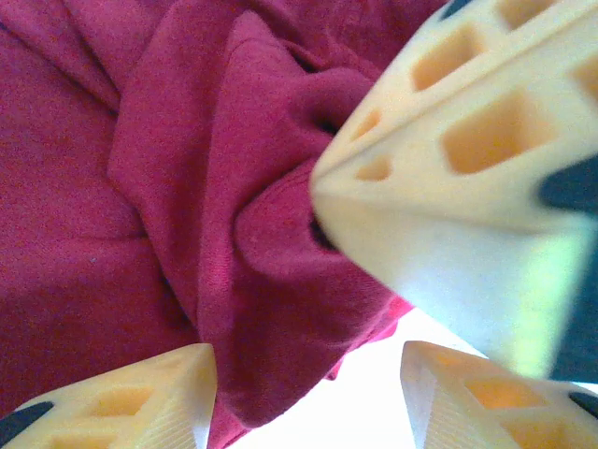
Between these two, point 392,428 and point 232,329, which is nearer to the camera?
point 232,329

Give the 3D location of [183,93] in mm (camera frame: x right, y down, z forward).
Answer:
(-48, -53, 146)

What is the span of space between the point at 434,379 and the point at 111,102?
0.160 m

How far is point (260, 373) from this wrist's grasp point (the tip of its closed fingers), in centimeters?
2.1

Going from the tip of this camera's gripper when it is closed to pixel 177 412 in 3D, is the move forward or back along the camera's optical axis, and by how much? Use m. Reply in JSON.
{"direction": "back", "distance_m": 0.026}

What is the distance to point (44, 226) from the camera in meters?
0.124

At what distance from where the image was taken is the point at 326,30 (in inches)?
7.69

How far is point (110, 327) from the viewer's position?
0.127 metres

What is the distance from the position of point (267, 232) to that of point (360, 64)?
0.151 m

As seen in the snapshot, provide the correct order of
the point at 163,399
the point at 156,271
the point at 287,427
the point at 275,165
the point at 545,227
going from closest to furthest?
1. the point at 545,227
2. the point at 163,399
3. the point at 275,165
4. the point at 156,271
5. the point at 287,427

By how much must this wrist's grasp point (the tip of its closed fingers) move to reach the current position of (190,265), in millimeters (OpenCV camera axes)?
(-41, -20, 34)

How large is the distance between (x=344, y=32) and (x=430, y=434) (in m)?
0.197

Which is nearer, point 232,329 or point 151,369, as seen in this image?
point 151,369

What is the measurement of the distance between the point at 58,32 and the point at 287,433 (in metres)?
0.198

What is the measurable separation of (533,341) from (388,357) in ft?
0.566

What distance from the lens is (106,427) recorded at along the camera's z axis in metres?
0.058

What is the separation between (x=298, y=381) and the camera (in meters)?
0.104

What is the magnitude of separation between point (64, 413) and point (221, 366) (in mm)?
48

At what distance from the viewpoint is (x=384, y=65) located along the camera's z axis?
0.210m

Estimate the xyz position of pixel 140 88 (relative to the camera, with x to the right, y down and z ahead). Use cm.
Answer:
(-6.5, -5.5, 14.6)

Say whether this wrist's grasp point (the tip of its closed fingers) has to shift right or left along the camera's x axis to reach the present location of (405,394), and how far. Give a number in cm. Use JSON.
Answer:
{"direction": "right", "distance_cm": 2.4}

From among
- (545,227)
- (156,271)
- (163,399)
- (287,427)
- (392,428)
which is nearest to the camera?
(545,227)

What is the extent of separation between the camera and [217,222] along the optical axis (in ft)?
0.310

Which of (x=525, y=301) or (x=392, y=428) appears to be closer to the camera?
(x=525, y=301)

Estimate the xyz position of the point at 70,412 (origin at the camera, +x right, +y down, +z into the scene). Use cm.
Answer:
(-4.0, 3.2, 6.1)

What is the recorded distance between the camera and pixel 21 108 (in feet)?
0.450

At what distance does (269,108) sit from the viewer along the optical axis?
0.099 meters
